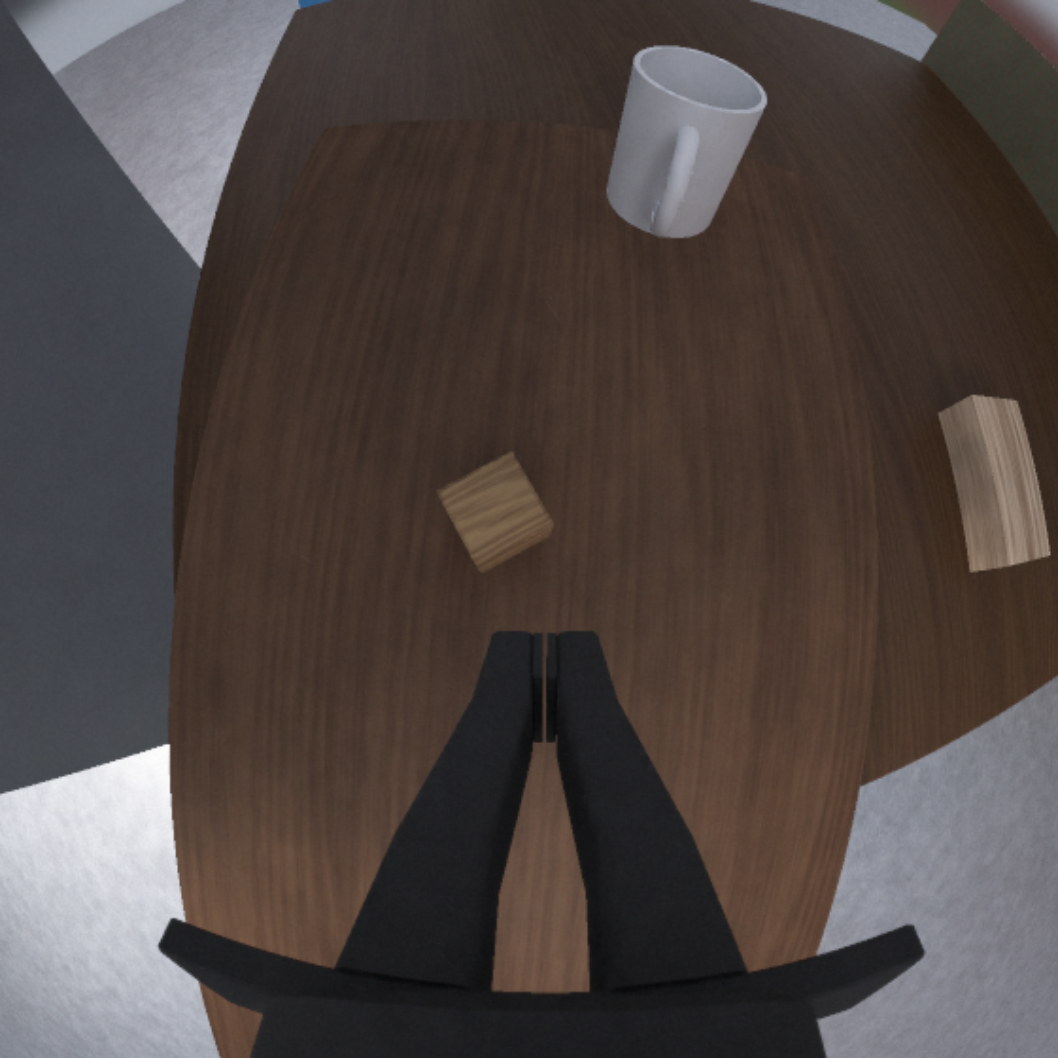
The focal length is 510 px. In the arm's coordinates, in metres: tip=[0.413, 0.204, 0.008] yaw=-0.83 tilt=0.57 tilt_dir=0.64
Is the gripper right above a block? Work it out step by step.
Block: at (495, 512)
Where the gripper would land: (531, 643)
Gap right in the picture ≈ -0.014 m
Gap up in the picture ≈ 0.050 m
Picture right, in the arm's axes = (cos(yaw), sin(yaw)) = (cos(-0.83), sin(-0.83)) = (0.675, -0.738)
Picture up, in the arm's axes = (-sin(yaw), cos(yaw)) = (0.738, 0.675)
Move = gap right · picture right + gap up · picture up = -0.014 · (0.675, -0.738) + 0.050 · (0.738, 0.675) = (0.027, 0.044) m
Target = tip + move = (0.413, 0.204) + (0.027, 0.044) = (0.440, 0.248) m
Length of the move = √(0.027² + 0.044²) = 0.052 m
Lined up (within 0.02 m)? 0.052 ≥ 0.02, so no
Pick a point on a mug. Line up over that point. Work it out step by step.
Mug: at (690, 119)
Where the gripper would land: (531, 643)
Gap right in the picture ≈ 0.069 m
Gap up in the picture ≈ 0.222 m
Picture right, in the arm's axes = (cos(yaw), sin(yaw)) = (cos(-0.83), sin(-0.83)) = (0.675, -0.738)
Picture up, in the arm's axes = (-sin(yaw), cos(yaw)) = (0.738, 0.675)
Move = gap right · picture right + gap up · picture up = 0.069 · (0.675, -0.738) + 0.222 · (0.738, 0.675) = (0.210, 0.099) m
Target = tip + move = (0.413, 0.204) + (0.210, 0.099) = (0.623, 0.303) m
Length of the move = √(0.210² + 0.099²) = 0.232 m
Already lined up (within 0.02 m)? 0.232 ≥ 0.02, so no
